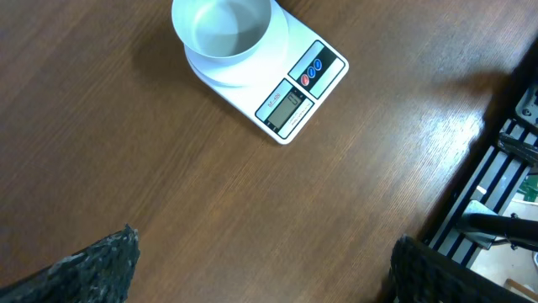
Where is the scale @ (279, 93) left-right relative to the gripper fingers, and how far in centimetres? Maybe 1.4 centimeters right.
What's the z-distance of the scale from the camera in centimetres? Roughly 37.7 centimeters from the viewpoint.
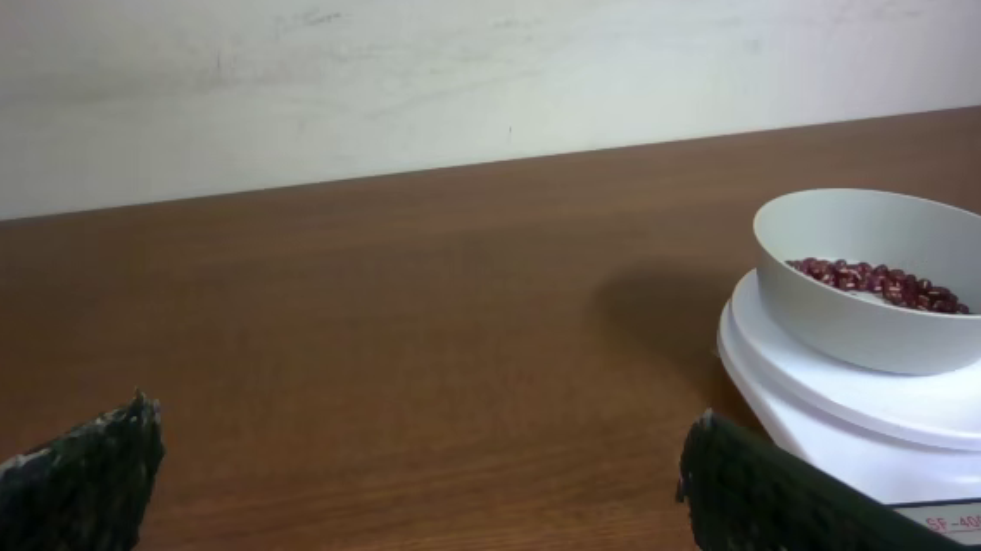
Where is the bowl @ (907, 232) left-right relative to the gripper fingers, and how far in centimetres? Maybe 27.0 centimeters right.
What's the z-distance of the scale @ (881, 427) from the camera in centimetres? Roughly 25.0 centimeters from the viewpoint.
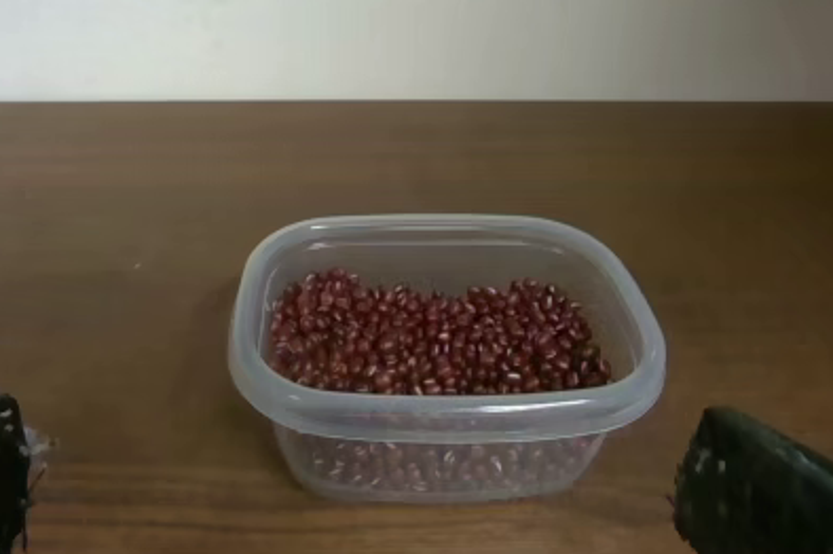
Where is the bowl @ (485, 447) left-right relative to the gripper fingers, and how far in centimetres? Maybe 4.3 centimeters right.
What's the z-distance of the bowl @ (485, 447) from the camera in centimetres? Roughly 24.9 centimeters from the viewpoint.
